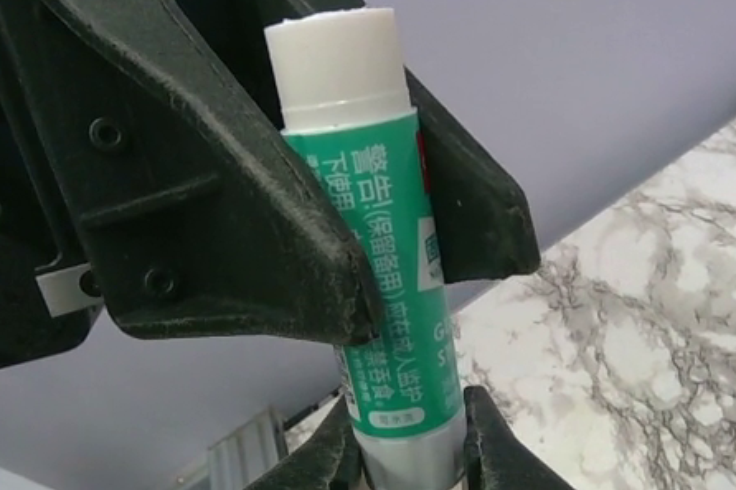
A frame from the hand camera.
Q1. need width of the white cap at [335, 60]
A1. 1.8 cm

